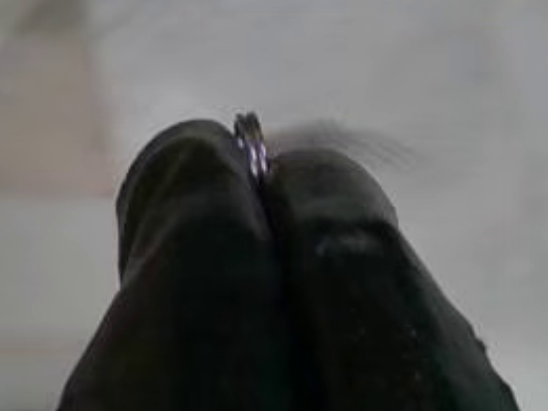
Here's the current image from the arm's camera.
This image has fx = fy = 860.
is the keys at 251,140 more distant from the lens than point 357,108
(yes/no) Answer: No
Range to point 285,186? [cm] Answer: 7.8
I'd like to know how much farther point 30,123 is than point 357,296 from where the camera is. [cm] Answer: 65.1
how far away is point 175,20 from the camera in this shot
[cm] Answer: 70.5
